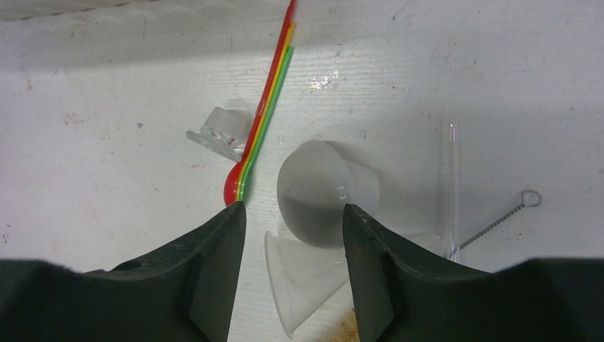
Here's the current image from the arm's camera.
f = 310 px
I want to know how far the surface at column 351, row 58 is from the surface at column 544, row 250. In cm, please. Round it.
=> roughly 16 centimetres
I want to know how far the surface at column 568, row 83 is from the surface at column 263, row 190. In cm, please. Round it.
=> roughly 18 centimetres
I want to know how far the surface at column 422, row 182 is from the surface at column 300, row 301. In cm, please. Round it.
=> roughly 12 centimetres
Looking at this photo, is the surface at column 300, row 301 or the surface at column 351, row 58 farther from where the picture was taken?
=> the surface at column 300, row 301
So is the surface at column 568, row 83 further from the camera than 11 centimetres, would you say? Reply YES or NO.
=> YES
